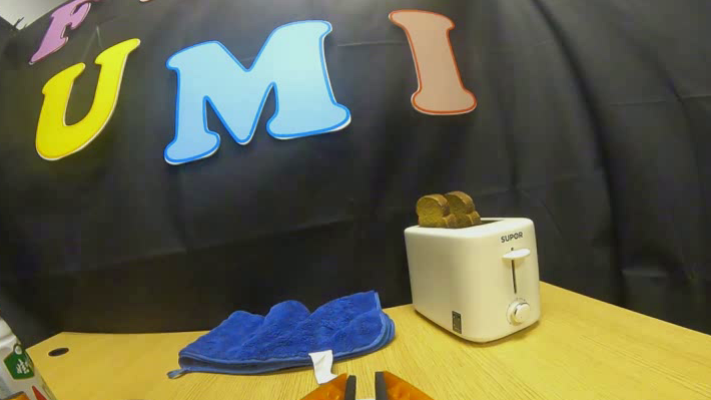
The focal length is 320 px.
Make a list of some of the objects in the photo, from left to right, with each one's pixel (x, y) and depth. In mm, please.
blue letter M: [290, 63], 574 mm
blue towel: [354, 325], 442 mm
white toaster: [480, 283], 363 mm

